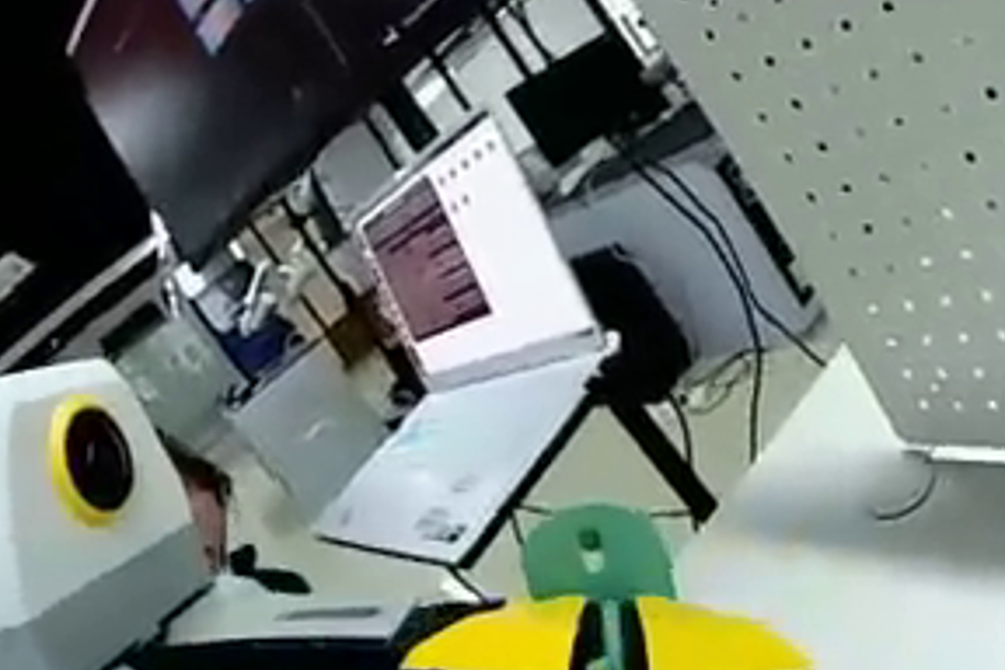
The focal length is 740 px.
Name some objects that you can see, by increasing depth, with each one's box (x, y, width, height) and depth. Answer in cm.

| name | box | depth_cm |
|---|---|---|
| white laptop | [314, 119, 297, 446] | 75.6 |
| small black monitor | [506, 35, 157, 133] | 300.0 |

